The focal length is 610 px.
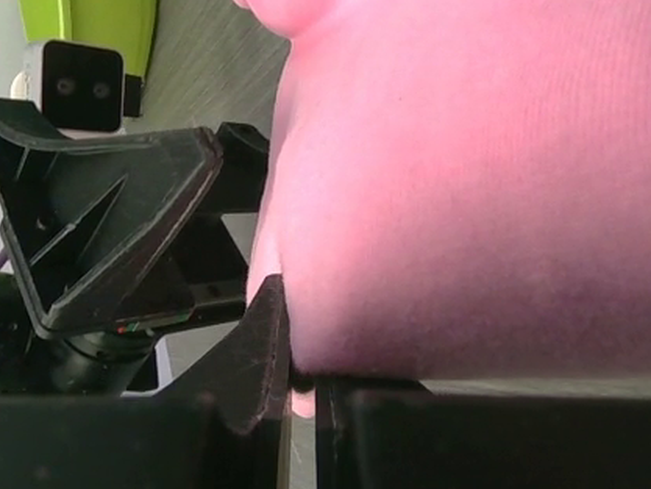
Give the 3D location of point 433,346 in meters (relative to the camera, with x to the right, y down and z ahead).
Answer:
(0.018, 0.017, 0.104)

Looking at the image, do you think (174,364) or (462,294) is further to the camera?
(174,364)

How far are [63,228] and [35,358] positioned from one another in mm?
91

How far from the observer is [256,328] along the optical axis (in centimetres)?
10.9

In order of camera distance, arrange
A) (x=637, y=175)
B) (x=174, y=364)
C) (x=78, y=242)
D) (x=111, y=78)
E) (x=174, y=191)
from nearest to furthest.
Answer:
(x=637, y=175), (x=174, y=191), (x=78, y=242), (x=111, y=78), (x=174, y=364)

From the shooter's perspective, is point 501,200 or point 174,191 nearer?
point 501,200

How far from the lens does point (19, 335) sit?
271 millimetres

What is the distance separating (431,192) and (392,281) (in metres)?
0.017

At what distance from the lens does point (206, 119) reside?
0.428m

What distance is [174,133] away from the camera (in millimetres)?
173

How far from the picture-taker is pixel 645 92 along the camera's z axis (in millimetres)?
93

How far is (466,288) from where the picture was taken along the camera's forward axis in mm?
101

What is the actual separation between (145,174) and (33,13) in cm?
60.7

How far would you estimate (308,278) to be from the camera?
116 mm

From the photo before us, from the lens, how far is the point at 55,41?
286mm

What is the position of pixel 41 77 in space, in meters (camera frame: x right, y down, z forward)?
(-0.134, -0.079, 0.283)

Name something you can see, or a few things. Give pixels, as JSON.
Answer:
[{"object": "cloth", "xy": [550, 103]}]

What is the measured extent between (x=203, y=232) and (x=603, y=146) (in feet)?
0.676
